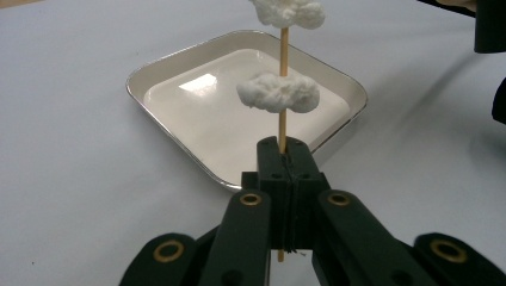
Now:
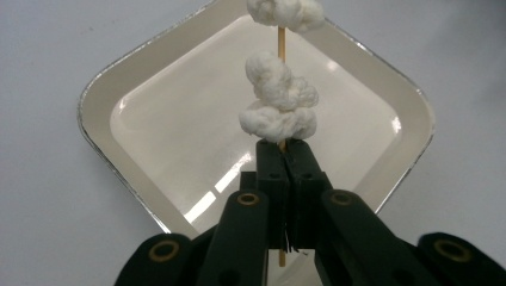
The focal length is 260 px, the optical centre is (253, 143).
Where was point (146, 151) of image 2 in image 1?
[166, 115]
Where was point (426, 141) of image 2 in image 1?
[362, 107]
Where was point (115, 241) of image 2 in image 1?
[137, 164]
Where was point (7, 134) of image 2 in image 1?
[73, 104]
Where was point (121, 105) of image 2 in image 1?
[151, 90]
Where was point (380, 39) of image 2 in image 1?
[335, 65]
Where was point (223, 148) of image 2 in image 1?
[220, 115]
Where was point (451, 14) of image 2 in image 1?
[386, 54]
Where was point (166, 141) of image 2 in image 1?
[180, 110]
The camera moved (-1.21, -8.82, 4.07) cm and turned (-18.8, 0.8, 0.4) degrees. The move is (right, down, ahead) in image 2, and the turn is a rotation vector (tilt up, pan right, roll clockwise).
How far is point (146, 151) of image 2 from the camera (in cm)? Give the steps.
Match in image 1: (166, 115)
Lens distortion: small
Corrected for the turn = (166, 115) rotated by (18.8, -0.8, -0.4) degrees = (153, 22)
Parallax in y = 22 - 151 = -129 px
Pixels from centre = 22 - 143 = -121 px
Depth = (focal length * move down - pixels from centre * move ahead) / parallax = (260 * (-8.82) - (-121) * 4.07) / (-129) = (-2293.2 - (-492.47)) / (-129) = -1800.73 / (-129) = 14.0 cm
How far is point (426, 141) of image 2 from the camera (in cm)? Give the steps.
Match in image 1: (362, 107)
Lens distortion: small
Corrected for the turn = (362, 107) rotated by (18.8, -0.8, -0.4) degrees = (369, 12)
Parallax in y = 12 - 141 = -129 px
Pixels from centre = 12 - 143 = -131 px
Depth = (focal length * move down - pixels from centre * move ahead) / parallax = (260 * (-8.82) - (-131) * 4.07) / (-129) = (-2293.2 - (-533.17)) / (-129) = -1760.03 / (-129) = 13.6 cm
